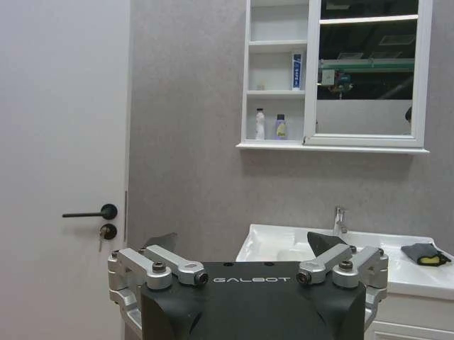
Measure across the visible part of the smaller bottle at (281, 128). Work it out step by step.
Actual size: about 11.2 cm
Edge pixels: (281, 114), (281, 139)
Apparent size = 139 - 114 = 25 px
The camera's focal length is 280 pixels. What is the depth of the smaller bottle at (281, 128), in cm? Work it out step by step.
Depth = focal length * actual size / apparent size = 280 * 11.2 / 25 = 125.4 cm
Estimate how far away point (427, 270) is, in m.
1.014
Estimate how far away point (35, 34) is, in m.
0.860
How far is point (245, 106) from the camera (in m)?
1.258
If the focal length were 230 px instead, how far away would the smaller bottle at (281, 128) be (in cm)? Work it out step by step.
Depth = focal length * actual size / apparent size = 230 * 11.2 / 25 = 103.0 cm
